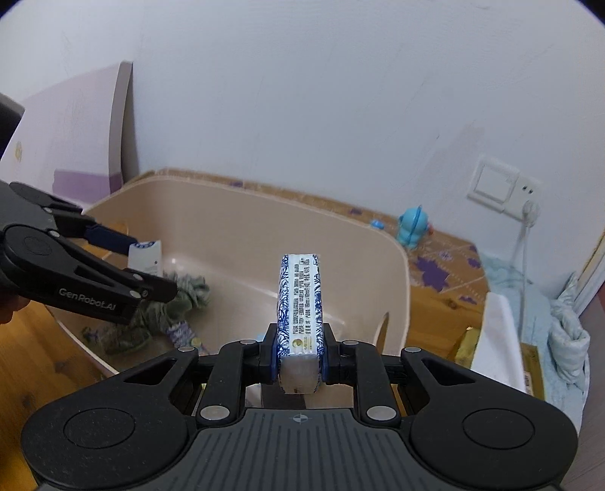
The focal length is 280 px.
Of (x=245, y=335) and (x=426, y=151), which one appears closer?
(x=245, y=335)

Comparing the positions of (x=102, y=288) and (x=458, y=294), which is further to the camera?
(x=458, y=294)

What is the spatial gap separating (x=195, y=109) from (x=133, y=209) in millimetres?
364

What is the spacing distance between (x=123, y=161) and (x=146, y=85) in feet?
0.783

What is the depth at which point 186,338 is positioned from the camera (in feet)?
0.789

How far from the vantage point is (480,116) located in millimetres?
369

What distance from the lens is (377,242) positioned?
0.244 meters

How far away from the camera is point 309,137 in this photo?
495 mm

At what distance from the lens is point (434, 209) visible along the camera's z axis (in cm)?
50.2

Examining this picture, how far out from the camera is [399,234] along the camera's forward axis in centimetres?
45.8

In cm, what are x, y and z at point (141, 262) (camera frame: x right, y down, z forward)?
(-13.7, -0.4, 21.1)

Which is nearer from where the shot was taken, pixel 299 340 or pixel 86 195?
pixel 299 340

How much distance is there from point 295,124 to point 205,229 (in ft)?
0.997

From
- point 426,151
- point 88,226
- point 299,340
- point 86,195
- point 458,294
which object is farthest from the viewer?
point 86,195

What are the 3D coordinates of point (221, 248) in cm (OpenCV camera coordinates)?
(-9.5, -2.2, 31.7)

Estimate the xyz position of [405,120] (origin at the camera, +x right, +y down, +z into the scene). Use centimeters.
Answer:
(18.0, -25.9, 42.3)

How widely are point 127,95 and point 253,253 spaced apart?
24.39 inches

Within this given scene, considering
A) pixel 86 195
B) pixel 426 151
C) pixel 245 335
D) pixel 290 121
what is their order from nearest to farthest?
pixel 245 335
pixel 426 151
pixel 290 121
pixel 86 195

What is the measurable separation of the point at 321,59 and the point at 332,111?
0.341 ft

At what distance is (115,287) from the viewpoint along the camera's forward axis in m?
0.131

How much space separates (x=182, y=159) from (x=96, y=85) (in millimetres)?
347

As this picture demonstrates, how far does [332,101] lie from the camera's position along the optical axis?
44.2 centimetres

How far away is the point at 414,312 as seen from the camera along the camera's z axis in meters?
0.337
